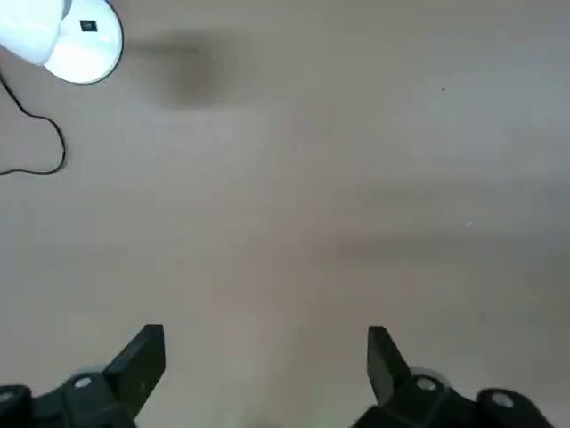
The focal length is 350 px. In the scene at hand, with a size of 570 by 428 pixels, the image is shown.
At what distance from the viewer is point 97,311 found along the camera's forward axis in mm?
630

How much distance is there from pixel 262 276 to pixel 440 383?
1.718 ft

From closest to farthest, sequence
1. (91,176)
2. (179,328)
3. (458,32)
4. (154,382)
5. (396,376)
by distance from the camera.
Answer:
1. (396,376)
2. (154,382)
3. (458,32)
4. (91,176)
5. (179,328)

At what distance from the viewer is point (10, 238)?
0.607 meters

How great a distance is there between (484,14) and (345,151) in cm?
28.7

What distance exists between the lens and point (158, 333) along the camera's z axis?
0.136m

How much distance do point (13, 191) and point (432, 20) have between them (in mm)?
740

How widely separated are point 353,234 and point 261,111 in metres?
0.255

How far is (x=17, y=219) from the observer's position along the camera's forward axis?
60.0 cm

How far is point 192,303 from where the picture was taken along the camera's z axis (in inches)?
24.48

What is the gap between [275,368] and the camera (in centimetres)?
64.3

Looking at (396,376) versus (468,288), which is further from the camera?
(468,288)

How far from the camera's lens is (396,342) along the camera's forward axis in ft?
2.052

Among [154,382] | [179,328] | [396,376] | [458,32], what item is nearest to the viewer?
[396,376]

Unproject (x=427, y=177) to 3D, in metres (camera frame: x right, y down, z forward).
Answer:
(0.233, -0.068, 0.567)

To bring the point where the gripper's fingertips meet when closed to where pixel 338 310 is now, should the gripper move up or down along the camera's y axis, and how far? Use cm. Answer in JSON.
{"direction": "down", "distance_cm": 11.3}

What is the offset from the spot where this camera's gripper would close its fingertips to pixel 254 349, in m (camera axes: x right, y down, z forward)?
(-0.051, 0.189, 0.480)

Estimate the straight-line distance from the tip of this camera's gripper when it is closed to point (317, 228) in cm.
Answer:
43.8

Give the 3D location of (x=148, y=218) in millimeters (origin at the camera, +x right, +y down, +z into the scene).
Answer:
(-238, -2, 593)

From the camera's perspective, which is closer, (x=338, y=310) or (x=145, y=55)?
(x=145, y=55)

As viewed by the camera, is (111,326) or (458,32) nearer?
(458,32)

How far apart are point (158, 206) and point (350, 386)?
1.574ft

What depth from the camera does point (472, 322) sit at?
613 mm

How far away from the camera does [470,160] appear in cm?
55.8

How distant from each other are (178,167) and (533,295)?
65.0cm

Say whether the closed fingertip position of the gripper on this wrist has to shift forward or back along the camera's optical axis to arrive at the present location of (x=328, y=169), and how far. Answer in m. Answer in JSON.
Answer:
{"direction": "forward", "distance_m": 0.413}

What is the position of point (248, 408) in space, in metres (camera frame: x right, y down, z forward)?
(-0.072, 0.366, 0.662)
